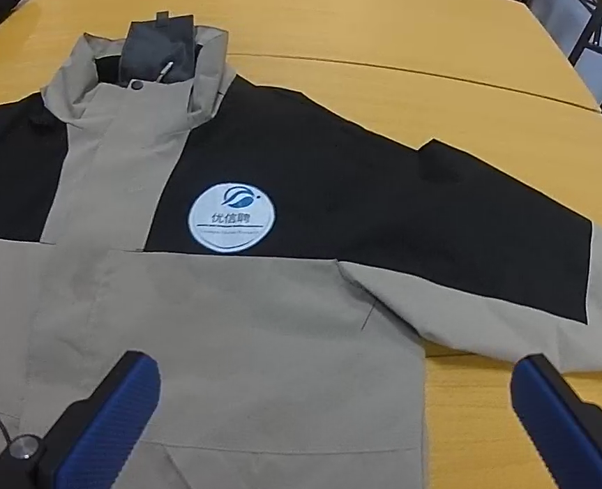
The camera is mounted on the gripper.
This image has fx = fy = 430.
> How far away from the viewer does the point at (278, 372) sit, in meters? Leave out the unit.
0.294
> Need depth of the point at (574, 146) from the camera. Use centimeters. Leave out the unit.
49.6
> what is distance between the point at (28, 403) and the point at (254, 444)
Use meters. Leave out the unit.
0.172
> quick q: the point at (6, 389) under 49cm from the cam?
Yes
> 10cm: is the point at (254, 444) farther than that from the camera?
Yes
